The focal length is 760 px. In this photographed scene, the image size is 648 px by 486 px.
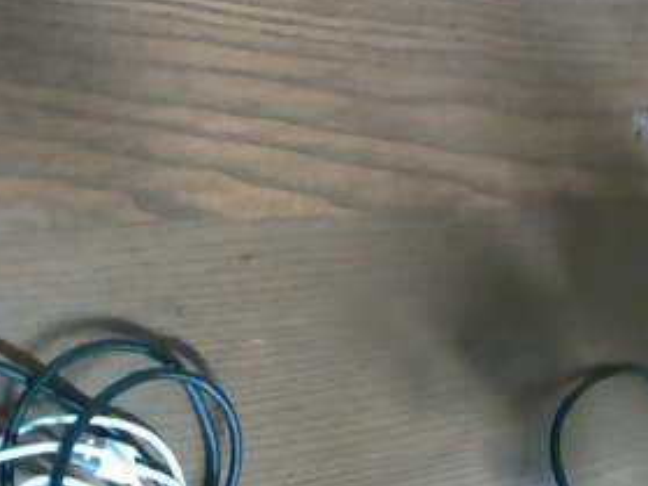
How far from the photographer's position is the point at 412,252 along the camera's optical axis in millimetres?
371

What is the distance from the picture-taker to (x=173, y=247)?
0.301 m

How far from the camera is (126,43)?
30.0 centimetres

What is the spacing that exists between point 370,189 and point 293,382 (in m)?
0.097

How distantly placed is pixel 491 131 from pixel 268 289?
0.156 m

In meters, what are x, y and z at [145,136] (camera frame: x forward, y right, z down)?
(0.300, -0.072, -0.043)

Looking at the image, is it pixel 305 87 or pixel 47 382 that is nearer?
pixel 47 382

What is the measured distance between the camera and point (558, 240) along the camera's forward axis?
42.9cm

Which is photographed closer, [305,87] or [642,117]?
[305,87]

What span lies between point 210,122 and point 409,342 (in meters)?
0.139

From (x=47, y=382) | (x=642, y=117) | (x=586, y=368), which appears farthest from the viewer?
(x=642, y=117)

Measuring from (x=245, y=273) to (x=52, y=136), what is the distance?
9.6 centimetres

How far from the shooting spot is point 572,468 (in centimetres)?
41.8

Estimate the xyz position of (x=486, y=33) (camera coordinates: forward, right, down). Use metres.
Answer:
(0.415, 0.080, -0.105)

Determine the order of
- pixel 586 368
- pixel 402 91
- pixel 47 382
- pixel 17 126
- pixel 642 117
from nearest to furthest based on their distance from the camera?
pixel 47 382 < pixel 17 126 < pixel 402 91 < pixel 586 368 < pixel 642 117

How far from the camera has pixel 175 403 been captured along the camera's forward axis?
11.55 inches

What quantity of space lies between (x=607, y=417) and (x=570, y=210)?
0.115 m

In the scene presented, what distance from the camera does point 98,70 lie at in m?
0.291

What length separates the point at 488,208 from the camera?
402mm

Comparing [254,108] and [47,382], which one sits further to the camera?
[254,108]

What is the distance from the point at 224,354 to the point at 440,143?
15.6 cm

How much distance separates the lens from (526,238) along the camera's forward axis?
0.415 meters

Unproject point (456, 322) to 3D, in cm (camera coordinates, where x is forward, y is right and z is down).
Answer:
(38.2, 6.3, 3.9)
